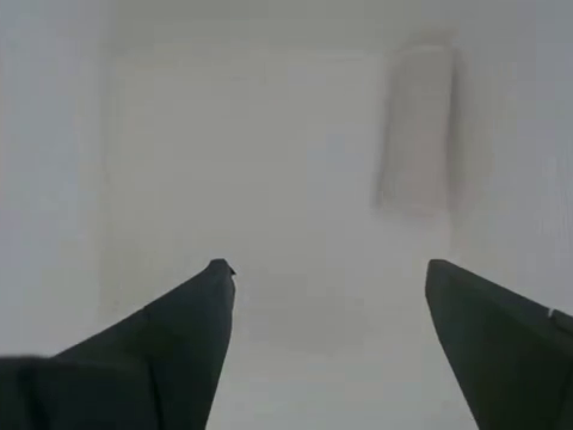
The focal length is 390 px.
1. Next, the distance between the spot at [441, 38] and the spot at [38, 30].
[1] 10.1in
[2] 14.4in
2
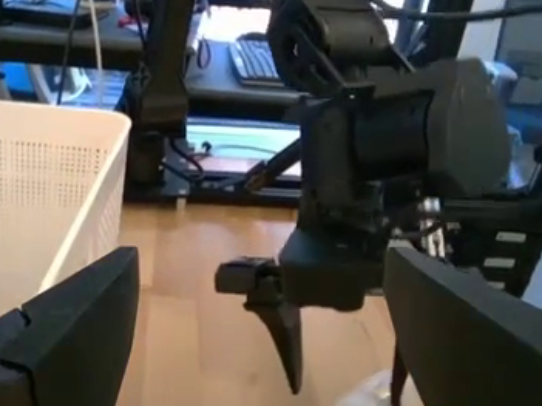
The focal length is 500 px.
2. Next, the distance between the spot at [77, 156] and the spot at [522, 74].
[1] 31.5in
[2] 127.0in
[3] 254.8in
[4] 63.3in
2
